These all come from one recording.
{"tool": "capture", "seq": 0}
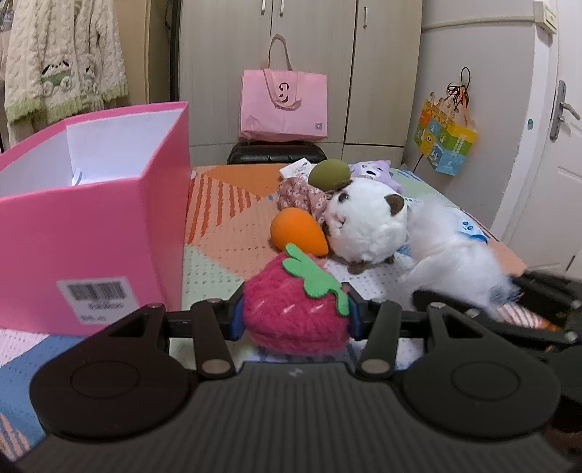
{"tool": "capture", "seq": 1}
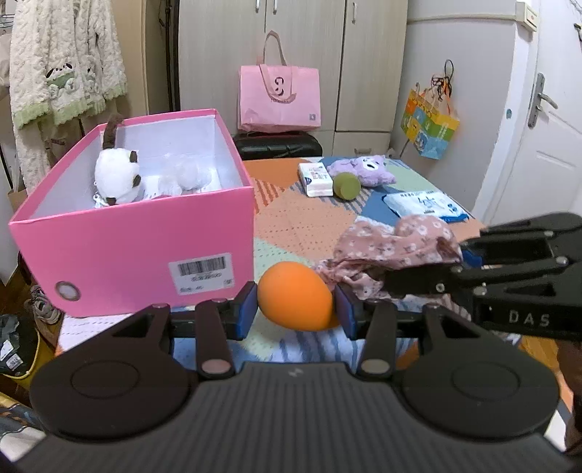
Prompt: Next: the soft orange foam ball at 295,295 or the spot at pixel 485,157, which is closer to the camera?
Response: The soft orange foam ball at 295,295

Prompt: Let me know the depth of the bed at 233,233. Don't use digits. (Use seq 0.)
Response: Twenty-six centimetres

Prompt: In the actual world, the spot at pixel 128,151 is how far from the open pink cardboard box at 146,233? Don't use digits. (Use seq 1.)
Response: Twenty-three centimetres

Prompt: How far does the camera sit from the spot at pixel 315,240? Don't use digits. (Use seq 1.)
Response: Thirty-two centimetres

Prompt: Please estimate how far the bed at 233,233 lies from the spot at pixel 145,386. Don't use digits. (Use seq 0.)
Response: Twenty-two centimetres

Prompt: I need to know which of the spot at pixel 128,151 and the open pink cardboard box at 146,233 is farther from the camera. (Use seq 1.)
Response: The spot at pixel 128,151

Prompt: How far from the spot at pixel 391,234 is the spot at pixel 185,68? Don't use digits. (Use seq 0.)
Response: One hundred centimetres

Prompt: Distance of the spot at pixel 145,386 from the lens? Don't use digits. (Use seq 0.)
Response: Five centimetres

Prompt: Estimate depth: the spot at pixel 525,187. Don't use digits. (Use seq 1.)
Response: Eighty-two centimetres

